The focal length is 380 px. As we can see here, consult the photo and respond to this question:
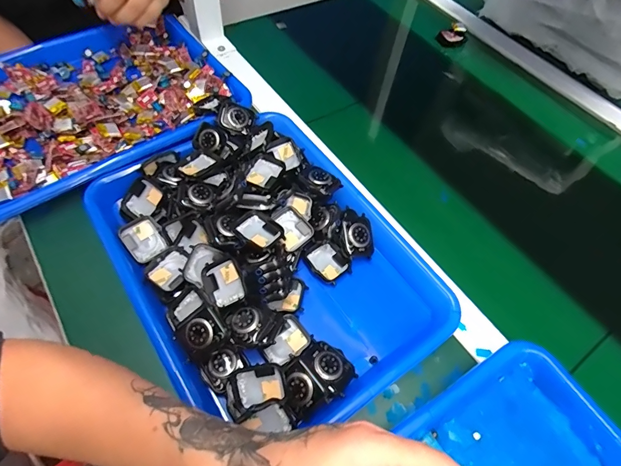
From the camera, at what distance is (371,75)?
0.88 metres

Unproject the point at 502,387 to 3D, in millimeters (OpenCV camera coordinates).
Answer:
(171, 137, 335)

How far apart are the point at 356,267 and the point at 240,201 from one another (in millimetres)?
135

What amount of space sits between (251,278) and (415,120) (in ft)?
2.54

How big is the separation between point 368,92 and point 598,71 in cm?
45.8

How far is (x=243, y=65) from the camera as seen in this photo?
1.937ft

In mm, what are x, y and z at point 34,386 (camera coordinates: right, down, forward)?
(-190, 106, 261)

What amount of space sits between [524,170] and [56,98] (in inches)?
29.66

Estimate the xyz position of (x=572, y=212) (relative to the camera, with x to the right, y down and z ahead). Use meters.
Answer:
(0.661, -0.050, 0.951)

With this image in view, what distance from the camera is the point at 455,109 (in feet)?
2.42

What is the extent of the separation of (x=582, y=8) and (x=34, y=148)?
738mm

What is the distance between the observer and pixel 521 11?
585 mm

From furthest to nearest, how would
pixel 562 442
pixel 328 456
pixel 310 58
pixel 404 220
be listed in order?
pixel 404 220 → pixel 310 58 → pixel 562 442 → pixel 328 456

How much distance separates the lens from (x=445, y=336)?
33.7cm

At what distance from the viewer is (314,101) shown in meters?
0.89

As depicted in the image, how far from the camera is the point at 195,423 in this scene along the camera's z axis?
0.23 m

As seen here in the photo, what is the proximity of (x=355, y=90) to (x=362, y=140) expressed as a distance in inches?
6.00

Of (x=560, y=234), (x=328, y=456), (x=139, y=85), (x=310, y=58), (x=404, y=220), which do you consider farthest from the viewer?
(x=404, y=220)

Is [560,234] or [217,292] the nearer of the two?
[217,292]

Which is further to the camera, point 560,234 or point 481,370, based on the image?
point 560,234

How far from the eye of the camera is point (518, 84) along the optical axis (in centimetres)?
63.2

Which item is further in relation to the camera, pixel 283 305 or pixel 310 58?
pixel 310 58

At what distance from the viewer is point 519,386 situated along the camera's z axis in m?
0.34
